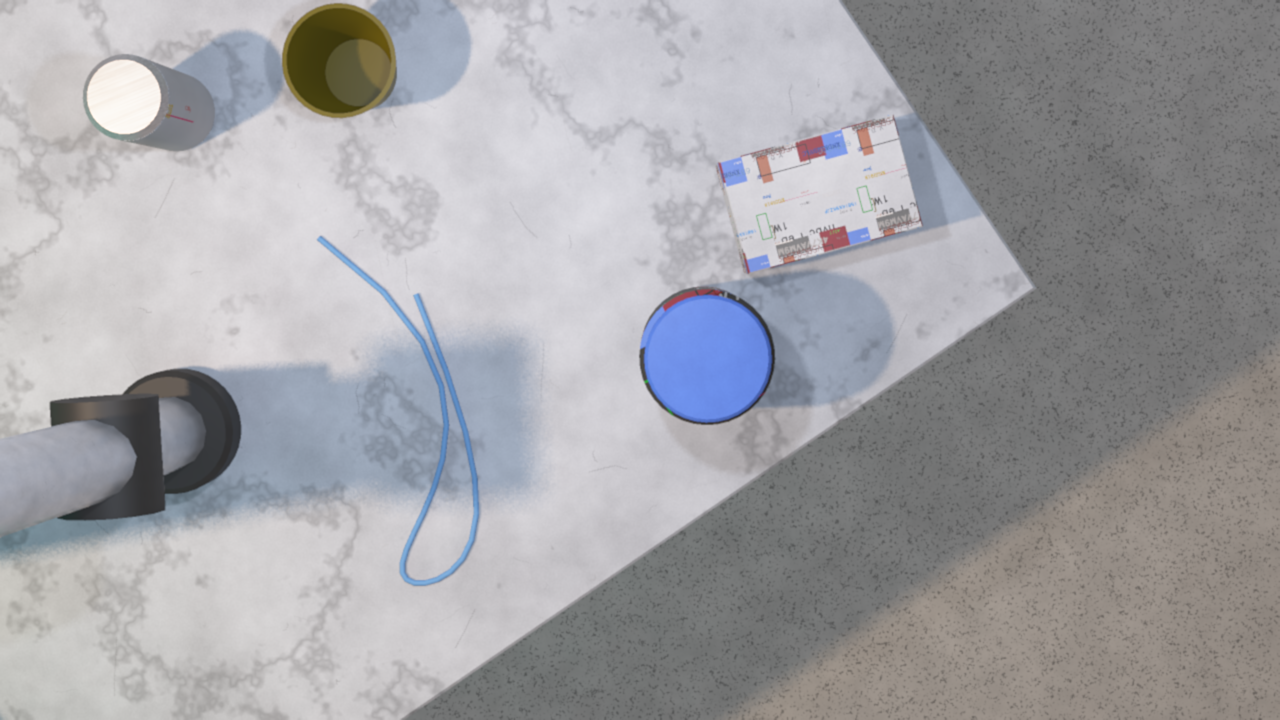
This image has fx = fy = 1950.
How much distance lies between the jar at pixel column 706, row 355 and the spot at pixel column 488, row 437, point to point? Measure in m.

Just about 0.21 m.

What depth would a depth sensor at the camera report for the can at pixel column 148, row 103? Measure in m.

1.19 m from the camera.

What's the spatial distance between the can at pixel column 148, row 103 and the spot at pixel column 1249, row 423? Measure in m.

~1.47 m

